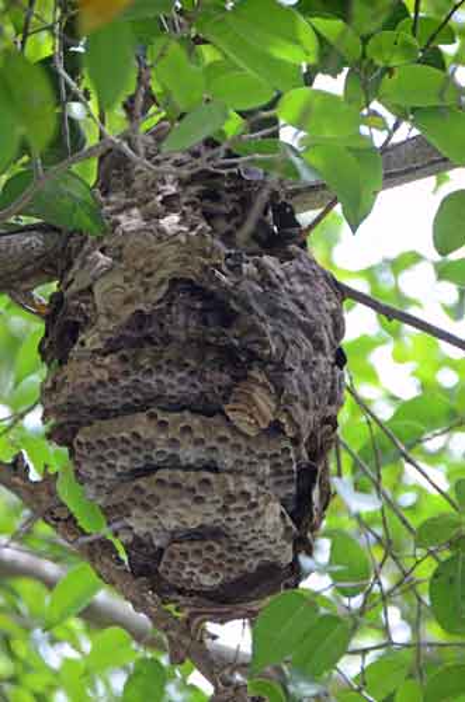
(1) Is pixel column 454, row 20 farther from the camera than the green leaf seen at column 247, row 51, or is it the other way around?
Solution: pixel column 454, row 20
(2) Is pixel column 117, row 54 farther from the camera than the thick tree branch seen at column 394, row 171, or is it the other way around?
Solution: the thick tree branch seen at column 394, row 171
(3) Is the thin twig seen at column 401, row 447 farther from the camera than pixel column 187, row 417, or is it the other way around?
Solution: the thin twig seen at column 401, row 447
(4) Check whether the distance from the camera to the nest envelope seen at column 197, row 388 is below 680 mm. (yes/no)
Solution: no
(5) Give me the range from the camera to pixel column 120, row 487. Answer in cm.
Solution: 135.3 cm
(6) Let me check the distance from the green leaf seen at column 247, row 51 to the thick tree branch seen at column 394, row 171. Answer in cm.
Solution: 33.8 cm
